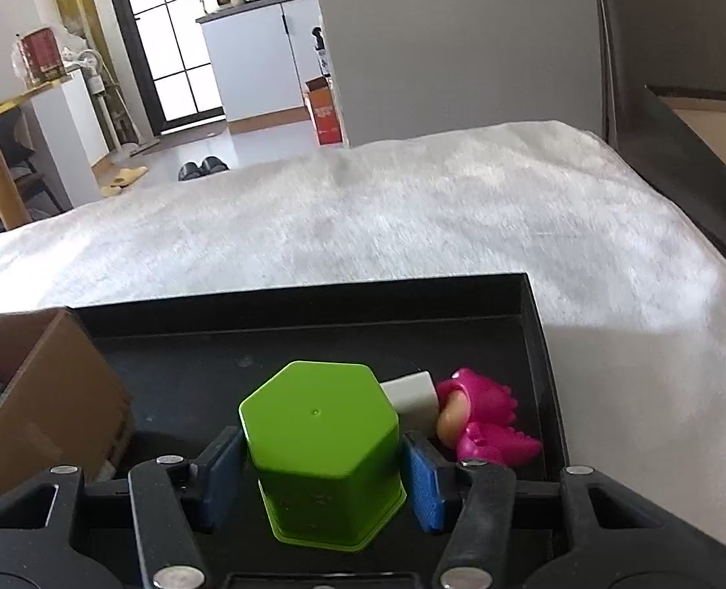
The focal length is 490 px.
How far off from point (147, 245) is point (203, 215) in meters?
0.080

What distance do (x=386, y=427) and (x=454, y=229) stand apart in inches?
13.06

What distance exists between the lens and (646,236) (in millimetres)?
363

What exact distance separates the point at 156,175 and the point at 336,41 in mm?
1370

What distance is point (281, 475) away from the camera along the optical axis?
0.371 feet

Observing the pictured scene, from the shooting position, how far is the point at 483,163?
536 mm

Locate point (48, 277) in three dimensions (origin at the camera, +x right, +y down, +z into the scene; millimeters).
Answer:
(-395, -27, 525)

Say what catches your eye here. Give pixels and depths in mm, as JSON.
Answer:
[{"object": "brown cardboard box", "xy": [49, 401], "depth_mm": 196}, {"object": "green hexagonal plastic cup", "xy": [322, 447], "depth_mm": 118}, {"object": "black tray", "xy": [540, 349], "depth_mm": 247}]

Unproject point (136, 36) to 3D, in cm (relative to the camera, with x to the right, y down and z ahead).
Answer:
(-144.5, -173.4, 264.7)

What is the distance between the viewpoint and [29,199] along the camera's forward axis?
1.409 m

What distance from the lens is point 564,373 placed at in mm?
269

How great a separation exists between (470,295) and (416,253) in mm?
115

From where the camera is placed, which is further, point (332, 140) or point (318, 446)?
point (332, 140)

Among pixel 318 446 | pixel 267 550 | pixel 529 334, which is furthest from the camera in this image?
pixel 529 334

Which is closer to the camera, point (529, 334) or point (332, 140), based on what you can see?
point (529, 334)

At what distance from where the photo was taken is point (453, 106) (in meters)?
1.479

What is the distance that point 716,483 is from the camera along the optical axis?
18.0 centimetres

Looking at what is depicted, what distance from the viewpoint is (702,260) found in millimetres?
317
